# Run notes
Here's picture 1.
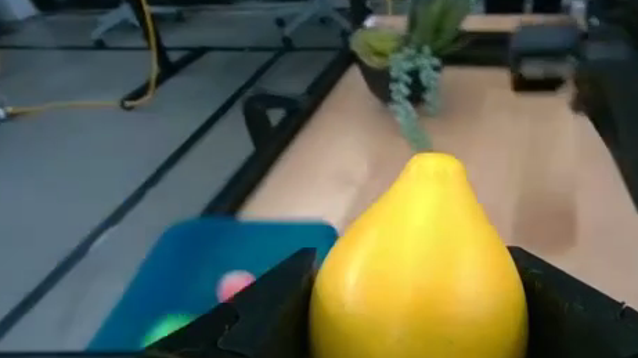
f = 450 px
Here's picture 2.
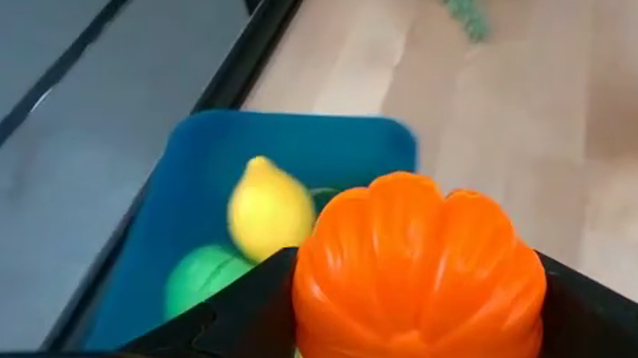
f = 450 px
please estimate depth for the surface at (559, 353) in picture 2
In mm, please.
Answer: 75
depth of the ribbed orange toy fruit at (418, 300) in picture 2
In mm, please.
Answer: 72
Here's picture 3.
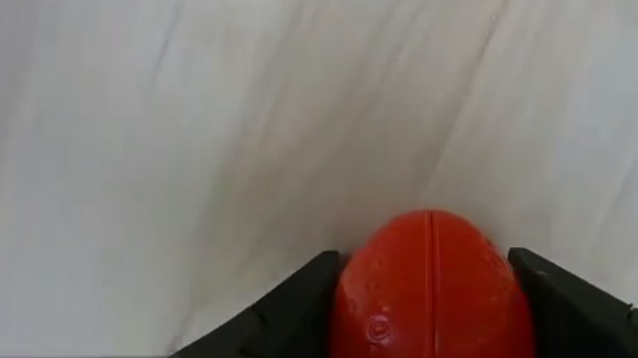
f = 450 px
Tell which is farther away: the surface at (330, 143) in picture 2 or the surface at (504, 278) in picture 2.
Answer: surface at (330, 143) in picture 2
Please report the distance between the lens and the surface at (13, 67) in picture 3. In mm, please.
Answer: 105
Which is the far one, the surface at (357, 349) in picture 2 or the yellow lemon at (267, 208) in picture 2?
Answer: yellow lemon at (267, 208) in picture 2
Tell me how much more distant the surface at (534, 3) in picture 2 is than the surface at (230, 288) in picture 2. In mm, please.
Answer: 281
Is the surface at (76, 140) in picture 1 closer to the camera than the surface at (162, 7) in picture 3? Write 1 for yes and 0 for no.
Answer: 0
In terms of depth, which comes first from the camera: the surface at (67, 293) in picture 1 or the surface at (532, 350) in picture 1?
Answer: surface at (532, 350) in picture 1
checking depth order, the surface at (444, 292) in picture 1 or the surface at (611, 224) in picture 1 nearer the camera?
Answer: surface at (444, 292) in picture 1
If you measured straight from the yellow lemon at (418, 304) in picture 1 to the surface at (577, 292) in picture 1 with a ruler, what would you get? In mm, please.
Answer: 29
